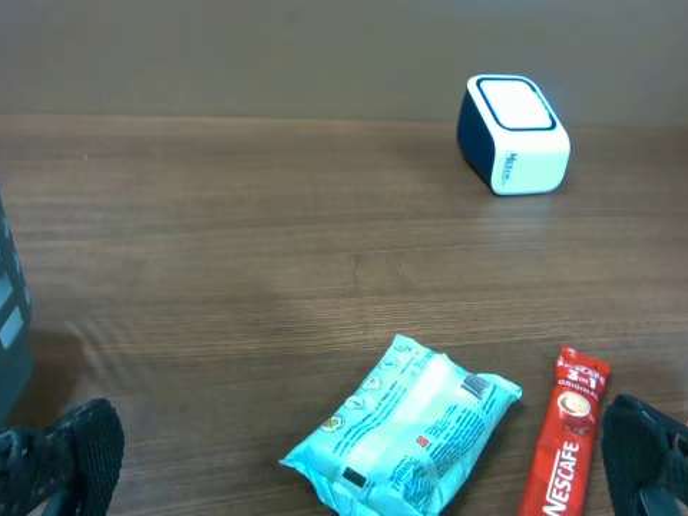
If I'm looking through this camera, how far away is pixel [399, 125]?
Relative to the camera, pixel [399, 125] sits at a depth of 603 millimeters.

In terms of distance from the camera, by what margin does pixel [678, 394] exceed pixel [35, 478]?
From the viewpoint, pixel [678, 394] is farther than pixel [35, 478] by approximately 221 millimeters.

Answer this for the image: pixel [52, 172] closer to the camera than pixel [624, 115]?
yes

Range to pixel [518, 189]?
Along the camera's viewing axis, pixel [518, 189] is 477 millimeters out.

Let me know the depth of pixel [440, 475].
Pixel [440, 475] is at a depth of 216 millimeters.

